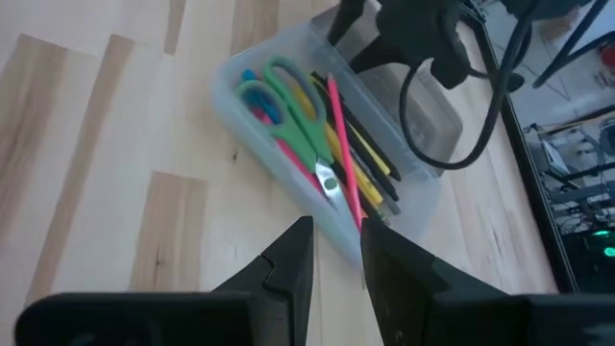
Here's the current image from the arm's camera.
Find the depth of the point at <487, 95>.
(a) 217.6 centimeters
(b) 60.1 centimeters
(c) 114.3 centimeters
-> b
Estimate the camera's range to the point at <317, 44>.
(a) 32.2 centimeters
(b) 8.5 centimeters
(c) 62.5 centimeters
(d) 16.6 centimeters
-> a
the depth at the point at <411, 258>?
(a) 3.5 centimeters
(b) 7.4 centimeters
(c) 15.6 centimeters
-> b
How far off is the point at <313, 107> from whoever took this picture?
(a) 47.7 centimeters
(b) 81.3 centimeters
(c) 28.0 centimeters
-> c
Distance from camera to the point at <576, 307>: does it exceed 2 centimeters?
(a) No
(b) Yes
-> b
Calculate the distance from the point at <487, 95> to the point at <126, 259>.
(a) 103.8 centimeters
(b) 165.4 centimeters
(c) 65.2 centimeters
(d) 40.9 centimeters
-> c
